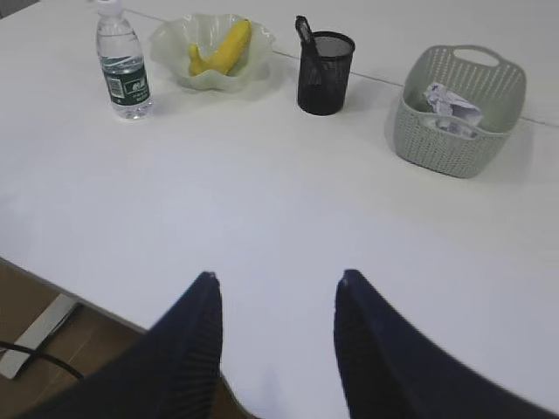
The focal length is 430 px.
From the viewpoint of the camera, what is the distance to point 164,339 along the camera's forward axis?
0.082 m

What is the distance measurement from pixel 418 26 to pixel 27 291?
50.29 inches

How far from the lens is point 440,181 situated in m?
0.600

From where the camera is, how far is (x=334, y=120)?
690mm

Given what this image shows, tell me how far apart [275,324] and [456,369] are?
0.385m

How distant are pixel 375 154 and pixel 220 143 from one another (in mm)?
230

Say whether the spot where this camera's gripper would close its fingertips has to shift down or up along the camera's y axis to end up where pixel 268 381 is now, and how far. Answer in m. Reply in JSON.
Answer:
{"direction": "down", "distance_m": 0.151}

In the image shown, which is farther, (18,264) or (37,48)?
(37,48)

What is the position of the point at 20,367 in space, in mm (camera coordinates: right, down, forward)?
(-692, 465, 1146)

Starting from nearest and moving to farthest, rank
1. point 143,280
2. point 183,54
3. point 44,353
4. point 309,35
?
point 143,280
point 309,35
point 183,54
point 44,353

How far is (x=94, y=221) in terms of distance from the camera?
0.530 metres

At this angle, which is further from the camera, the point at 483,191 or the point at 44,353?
the point at 44,353

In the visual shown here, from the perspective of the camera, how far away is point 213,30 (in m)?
0.824

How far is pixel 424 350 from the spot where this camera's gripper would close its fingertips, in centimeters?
5.0

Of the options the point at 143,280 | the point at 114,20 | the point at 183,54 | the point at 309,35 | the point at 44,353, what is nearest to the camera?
the point at 143,280

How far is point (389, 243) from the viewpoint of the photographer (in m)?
0.519

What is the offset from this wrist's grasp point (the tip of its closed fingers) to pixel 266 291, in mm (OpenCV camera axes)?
(-14, 83, 346)

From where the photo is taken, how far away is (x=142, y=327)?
0.436 m

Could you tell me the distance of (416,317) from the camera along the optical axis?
452 millimetres

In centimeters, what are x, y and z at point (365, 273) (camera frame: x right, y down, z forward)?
(9.6, 9.2, 48.8)

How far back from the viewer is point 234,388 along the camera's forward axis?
1.302 feet

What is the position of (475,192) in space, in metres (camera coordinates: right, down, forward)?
(0.264, 0.000, 0.586)

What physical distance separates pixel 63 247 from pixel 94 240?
3.5 cm

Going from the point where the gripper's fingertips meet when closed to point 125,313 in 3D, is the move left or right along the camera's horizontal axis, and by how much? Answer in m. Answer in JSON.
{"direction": "left", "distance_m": 0.159}

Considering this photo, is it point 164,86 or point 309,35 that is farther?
point 164,86

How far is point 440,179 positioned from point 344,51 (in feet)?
0.830

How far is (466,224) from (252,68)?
0.430 meters
